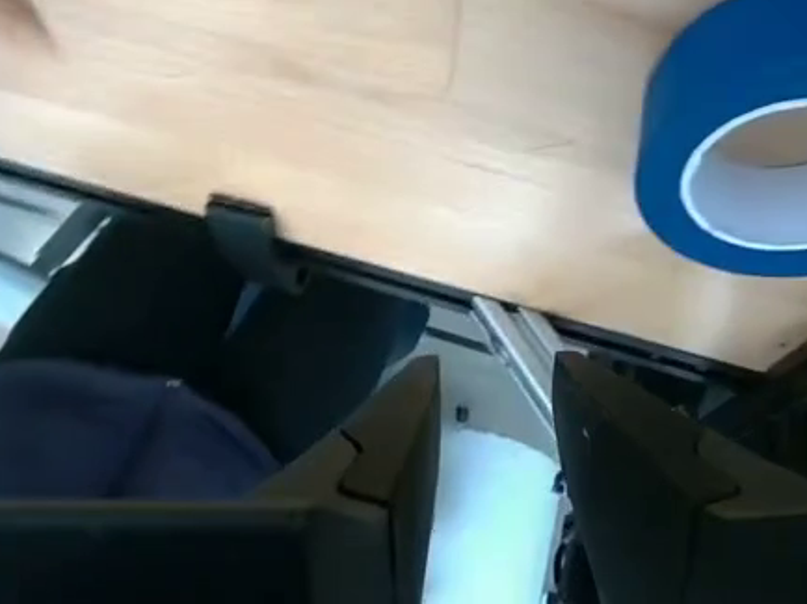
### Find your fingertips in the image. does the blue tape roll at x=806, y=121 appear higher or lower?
The blue tape roll at x=806, y=121 is higher in the image.

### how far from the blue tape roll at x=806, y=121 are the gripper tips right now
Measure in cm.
It measures 9.2 centimeters.

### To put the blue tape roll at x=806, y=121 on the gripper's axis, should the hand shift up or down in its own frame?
The gripper should go up.

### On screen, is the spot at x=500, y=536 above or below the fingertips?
The spot at x=500, y=536 appears below the fingertips in the 2D image.

